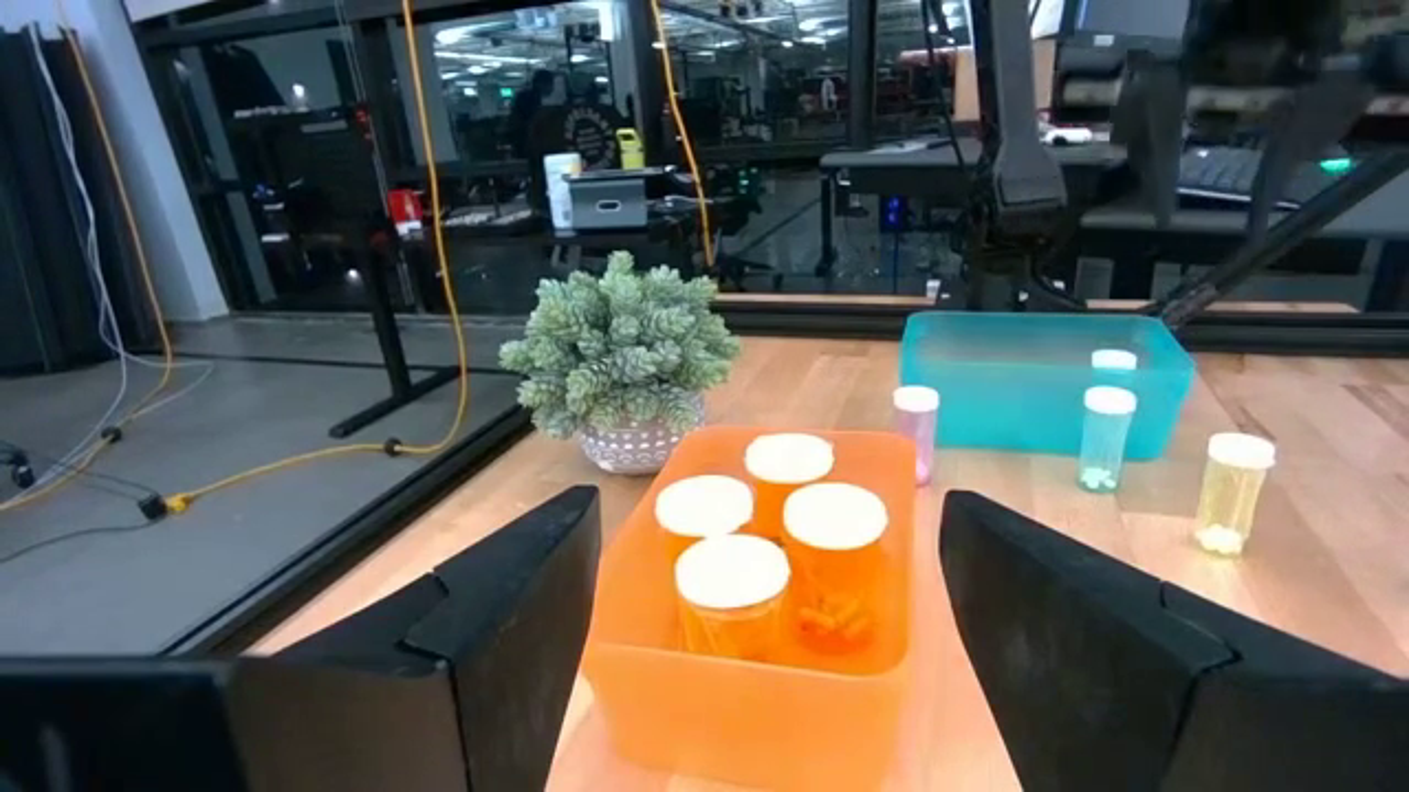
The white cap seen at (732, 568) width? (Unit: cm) 4.5 centimeters.
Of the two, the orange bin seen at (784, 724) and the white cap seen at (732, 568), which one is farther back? The white cap.
